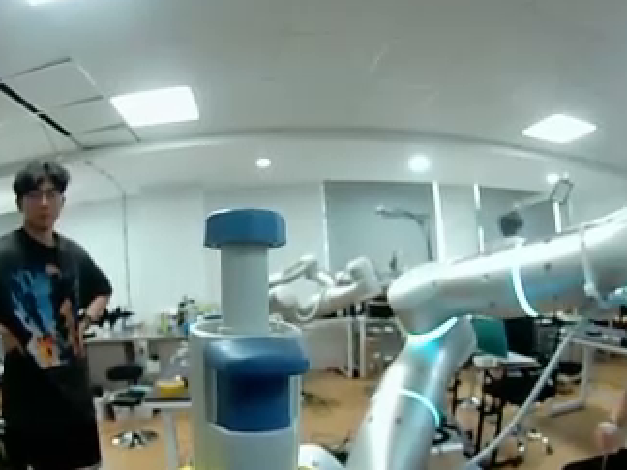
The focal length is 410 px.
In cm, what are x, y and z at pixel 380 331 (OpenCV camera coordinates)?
(78.1, 107.9, 458.7)

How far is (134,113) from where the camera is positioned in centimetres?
287.1

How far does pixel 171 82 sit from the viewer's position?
2.62 m

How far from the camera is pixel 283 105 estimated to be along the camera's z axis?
3.30 m

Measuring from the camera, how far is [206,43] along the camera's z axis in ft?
7.31

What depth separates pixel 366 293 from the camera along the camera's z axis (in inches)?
66.76

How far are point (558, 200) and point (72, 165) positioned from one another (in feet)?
16.68

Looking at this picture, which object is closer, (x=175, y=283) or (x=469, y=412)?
(x=469, y=412)

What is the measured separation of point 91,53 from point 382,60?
1826 mm

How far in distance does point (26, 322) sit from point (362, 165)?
14.012 ft

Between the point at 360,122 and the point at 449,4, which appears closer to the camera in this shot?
the point at 449,4

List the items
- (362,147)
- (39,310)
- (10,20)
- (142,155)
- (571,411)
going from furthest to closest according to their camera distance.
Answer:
(362,147) → (142,155) → (571,411) → (10,20) → (39,310)

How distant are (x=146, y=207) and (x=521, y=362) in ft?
14.95

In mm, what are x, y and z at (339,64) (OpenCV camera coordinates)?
(214, -1179, 2669)

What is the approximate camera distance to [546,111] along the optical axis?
3.21m

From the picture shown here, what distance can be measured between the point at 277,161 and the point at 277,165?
111 millimetres

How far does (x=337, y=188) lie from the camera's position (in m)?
5.48

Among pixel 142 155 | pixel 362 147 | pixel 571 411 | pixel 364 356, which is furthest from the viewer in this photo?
pixel 364 356

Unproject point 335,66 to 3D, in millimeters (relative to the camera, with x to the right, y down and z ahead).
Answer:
(189, -1174, 2693)

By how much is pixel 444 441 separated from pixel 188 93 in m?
2.78

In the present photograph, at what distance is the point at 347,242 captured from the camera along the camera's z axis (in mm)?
5385

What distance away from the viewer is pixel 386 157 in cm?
458.1

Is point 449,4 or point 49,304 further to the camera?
point 449,4
